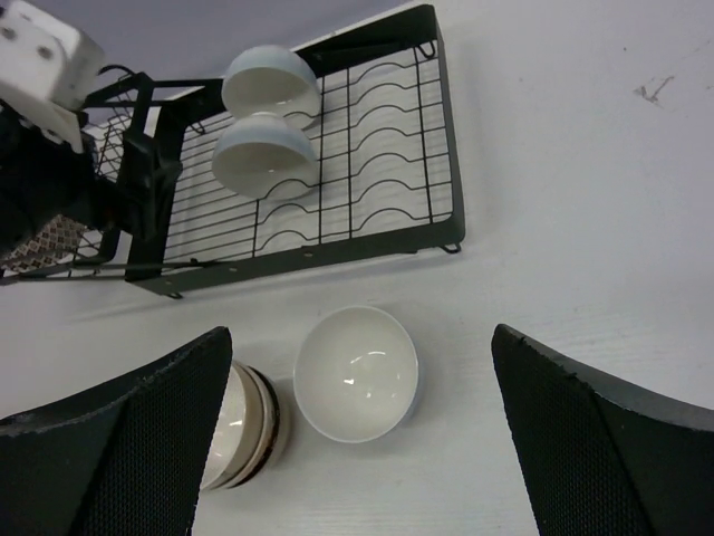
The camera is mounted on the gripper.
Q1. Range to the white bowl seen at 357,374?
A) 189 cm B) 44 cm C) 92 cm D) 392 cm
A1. B)

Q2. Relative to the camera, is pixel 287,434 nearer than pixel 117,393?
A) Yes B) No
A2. B)

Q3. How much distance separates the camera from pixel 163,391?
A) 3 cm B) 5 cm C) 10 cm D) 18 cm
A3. C)

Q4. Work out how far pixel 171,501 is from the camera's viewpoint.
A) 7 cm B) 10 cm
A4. B)

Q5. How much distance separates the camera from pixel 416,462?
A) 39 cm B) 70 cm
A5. A)

